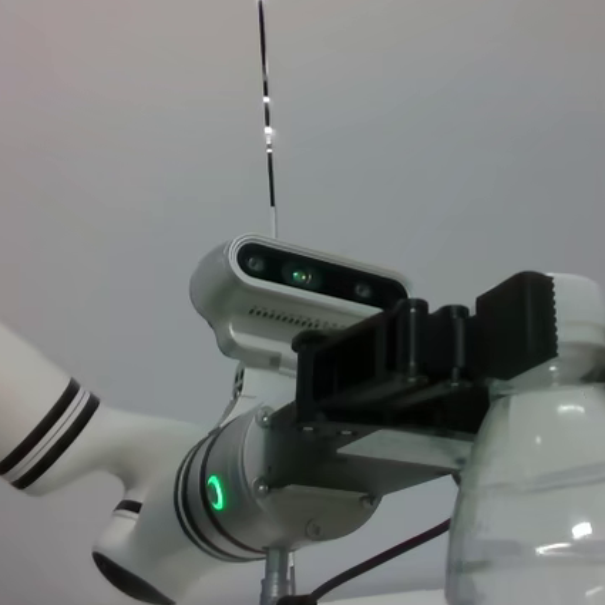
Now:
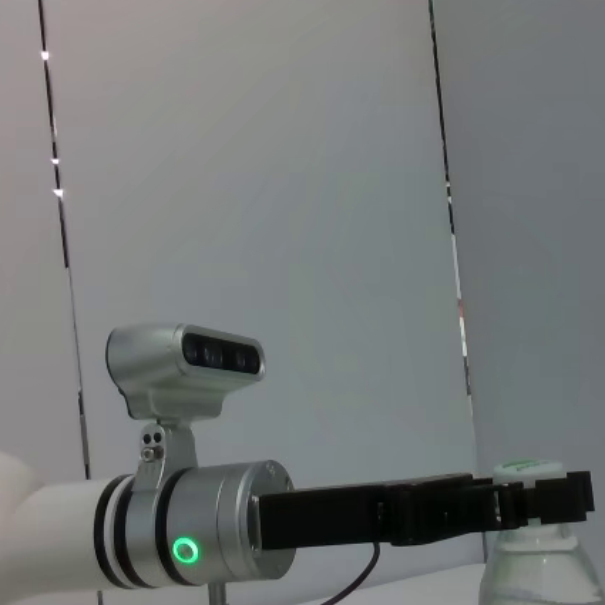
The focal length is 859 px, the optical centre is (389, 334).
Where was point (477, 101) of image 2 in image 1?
out of view
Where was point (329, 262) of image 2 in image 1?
[543, 219]
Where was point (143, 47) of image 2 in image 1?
out of view
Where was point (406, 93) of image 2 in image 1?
out of view
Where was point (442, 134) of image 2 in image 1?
out of view
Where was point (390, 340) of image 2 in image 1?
out of view
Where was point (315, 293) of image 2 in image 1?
[525, 253]
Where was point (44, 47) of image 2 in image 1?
out of view
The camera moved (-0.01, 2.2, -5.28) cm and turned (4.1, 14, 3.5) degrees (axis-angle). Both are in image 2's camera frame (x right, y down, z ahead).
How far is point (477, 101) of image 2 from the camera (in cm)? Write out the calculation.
Same point in image 1: out of view, so can't triangulate
Depth ≈ 87.2 cm
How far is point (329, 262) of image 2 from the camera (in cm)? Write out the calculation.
Same point in image 1: (543, 219)
Lens distortion: small
Corrected for the turn = (543, 219) rotated by (-4.1, -14, -3.5) degrees = (326, 280)
Shift in y = 280 - 262 = 18 px
Pixels from centre = 280 - 334 = -54 px
Depth = (focal length * move down - pixels from centre * move ahead) / shift = (859 * 2.2 - (-54) * (-5.28)) / 18 = (1889.8 - 285.12) / 18 = 1604.68 / 18 = 89.1 cm
